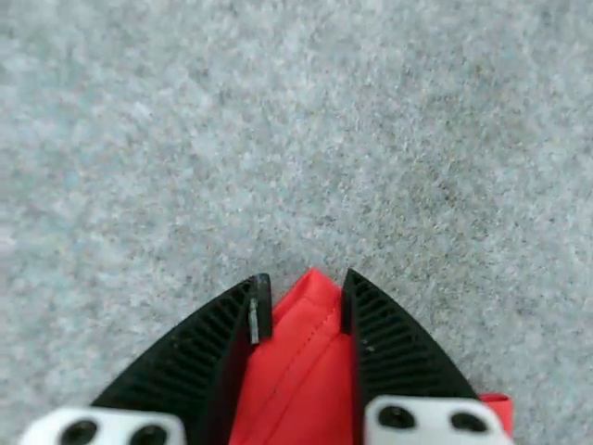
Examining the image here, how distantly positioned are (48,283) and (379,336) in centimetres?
8.7

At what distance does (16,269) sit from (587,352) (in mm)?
196

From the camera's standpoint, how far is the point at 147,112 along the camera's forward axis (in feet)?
0.386

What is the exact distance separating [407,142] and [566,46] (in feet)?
0.248

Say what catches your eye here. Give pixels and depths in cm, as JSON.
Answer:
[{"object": "red hem", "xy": [296, 372], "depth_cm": 11.8}]

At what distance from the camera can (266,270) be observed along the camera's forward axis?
12.6 centimetres

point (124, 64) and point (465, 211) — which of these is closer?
point (124, 64)

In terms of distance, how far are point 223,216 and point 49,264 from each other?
1.87 inches

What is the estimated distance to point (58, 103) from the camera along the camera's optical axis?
112 millimetres

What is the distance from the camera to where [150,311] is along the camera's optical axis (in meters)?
0.118

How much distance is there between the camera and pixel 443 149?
0.143m

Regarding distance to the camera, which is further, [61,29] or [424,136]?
[424,136]

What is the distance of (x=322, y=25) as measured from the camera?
12.9 cm

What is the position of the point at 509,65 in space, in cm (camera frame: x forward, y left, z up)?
(14.9, -7.9, 5.3)

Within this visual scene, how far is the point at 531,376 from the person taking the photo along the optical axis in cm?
15.5

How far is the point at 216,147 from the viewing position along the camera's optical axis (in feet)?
0.402

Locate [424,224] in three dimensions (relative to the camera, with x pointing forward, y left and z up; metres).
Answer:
(0.142, -0.047, -0.003)
